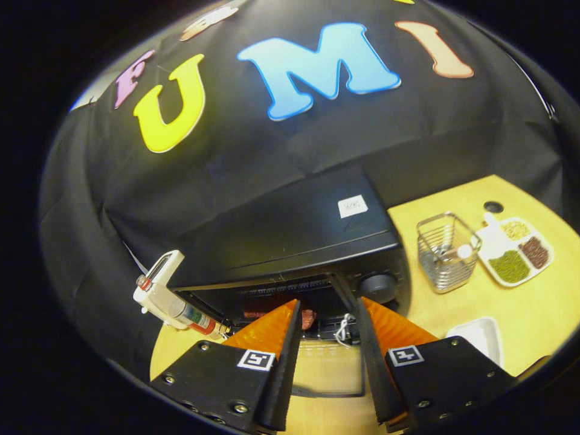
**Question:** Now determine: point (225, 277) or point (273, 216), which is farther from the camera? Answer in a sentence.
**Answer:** It's point (273, 216).

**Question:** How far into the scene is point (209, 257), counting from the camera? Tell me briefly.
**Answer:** 0.254 m, roughly.

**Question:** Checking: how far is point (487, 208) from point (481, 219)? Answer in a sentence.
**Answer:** It comes to 0.054 m.

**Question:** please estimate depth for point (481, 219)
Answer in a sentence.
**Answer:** That's 0.256 m.

